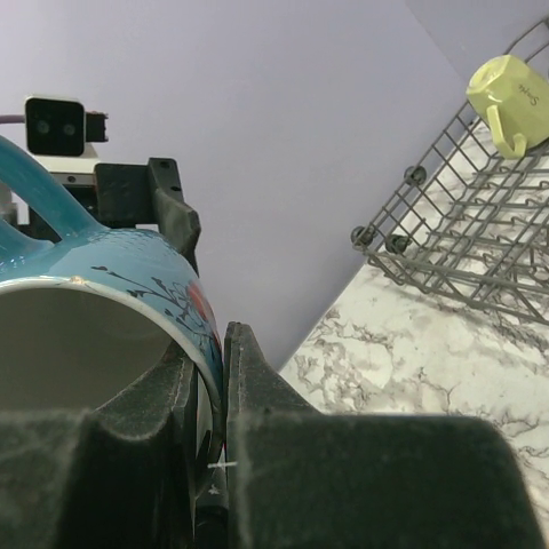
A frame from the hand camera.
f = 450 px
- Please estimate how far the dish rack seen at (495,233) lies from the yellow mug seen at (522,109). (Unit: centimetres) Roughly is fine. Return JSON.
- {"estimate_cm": 16}
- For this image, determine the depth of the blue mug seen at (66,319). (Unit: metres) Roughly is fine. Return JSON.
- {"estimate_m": 0.16}
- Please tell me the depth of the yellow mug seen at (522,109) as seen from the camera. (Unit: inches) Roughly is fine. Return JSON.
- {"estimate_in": 22}
